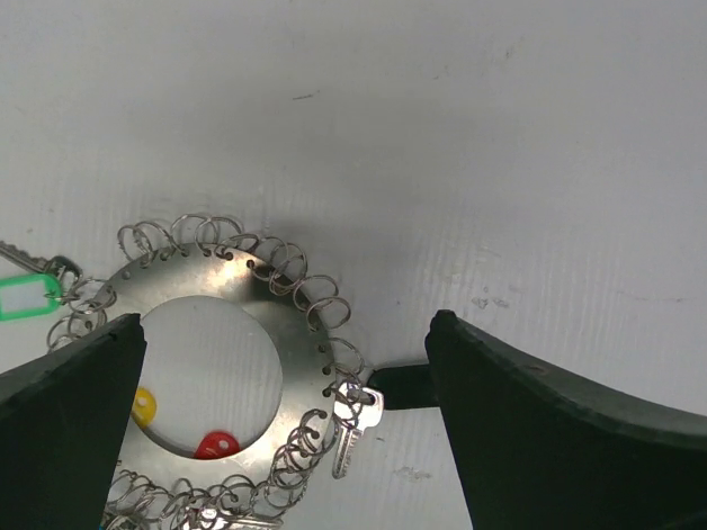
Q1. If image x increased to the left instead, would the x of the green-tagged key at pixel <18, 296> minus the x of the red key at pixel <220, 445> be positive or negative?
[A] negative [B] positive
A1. [B]

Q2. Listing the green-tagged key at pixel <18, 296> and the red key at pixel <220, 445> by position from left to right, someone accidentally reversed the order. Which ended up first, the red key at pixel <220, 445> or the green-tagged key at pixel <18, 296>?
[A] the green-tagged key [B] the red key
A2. [B]

